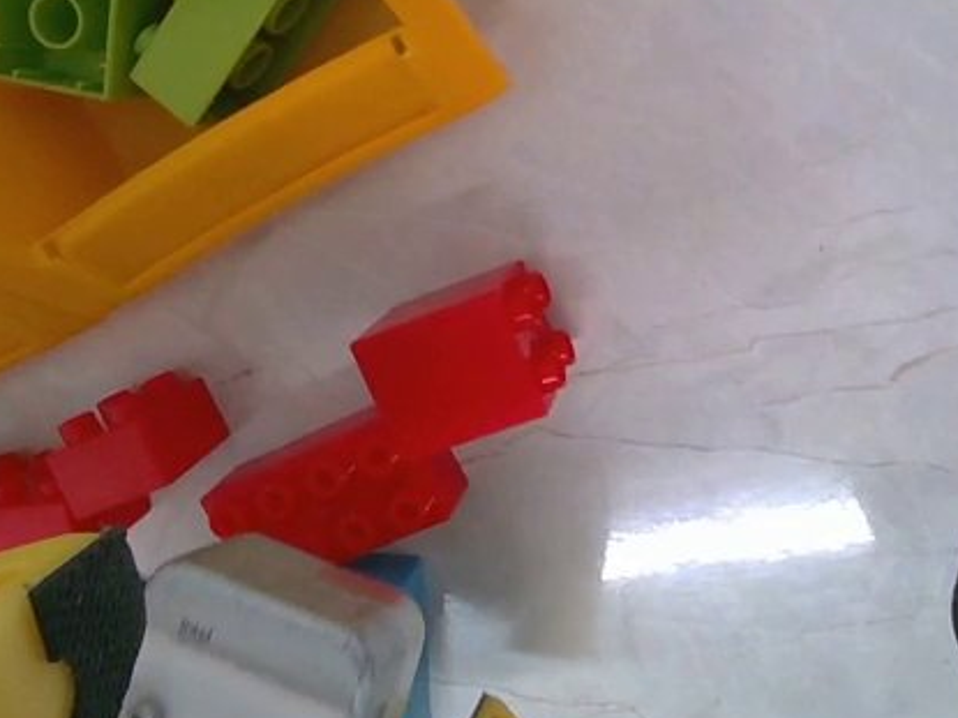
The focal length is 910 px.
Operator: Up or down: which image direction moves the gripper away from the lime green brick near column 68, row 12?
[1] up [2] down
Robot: 2
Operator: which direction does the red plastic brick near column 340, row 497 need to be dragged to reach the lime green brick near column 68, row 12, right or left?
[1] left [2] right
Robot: 1
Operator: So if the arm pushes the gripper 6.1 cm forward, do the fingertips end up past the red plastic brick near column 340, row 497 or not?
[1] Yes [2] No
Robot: 2
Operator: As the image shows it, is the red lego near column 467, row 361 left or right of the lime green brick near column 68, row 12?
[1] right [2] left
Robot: 1
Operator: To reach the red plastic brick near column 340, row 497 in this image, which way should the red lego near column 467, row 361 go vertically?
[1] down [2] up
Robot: 1
